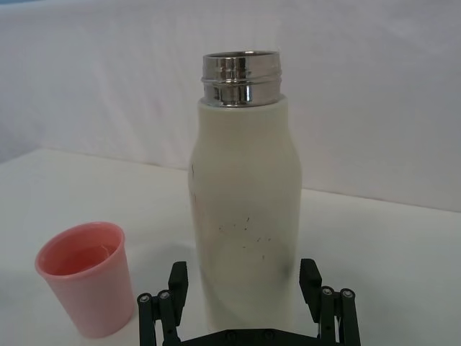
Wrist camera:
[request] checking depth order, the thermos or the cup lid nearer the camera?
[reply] thermos
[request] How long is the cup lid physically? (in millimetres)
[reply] 102
